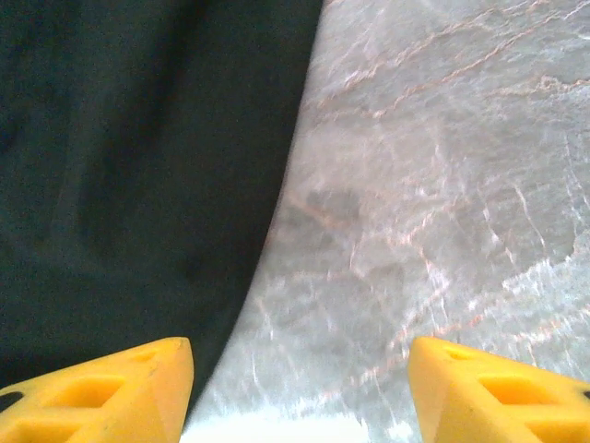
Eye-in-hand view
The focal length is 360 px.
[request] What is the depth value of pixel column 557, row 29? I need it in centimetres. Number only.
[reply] 14.0
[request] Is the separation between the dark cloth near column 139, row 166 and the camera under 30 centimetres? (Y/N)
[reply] Y
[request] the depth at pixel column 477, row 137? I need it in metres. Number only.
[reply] 0.142
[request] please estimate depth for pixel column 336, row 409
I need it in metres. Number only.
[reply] 0.145
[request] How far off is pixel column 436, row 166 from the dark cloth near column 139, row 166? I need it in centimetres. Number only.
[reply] 12.0
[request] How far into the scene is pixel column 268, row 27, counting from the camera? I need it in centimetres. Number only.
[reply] 14.4
